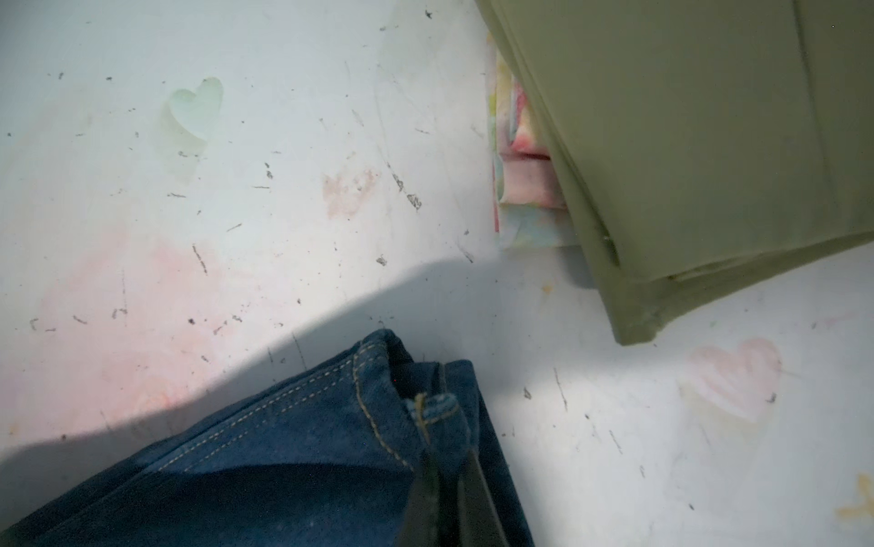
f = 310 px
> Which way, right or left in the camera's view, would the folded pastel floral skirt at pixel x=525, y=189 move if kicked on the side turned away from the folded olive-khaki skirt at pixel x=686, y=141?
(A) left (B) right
(B) right
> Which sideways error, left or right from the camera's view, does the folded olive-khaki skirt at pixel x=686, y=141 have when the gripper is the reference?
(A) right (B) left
(A) right
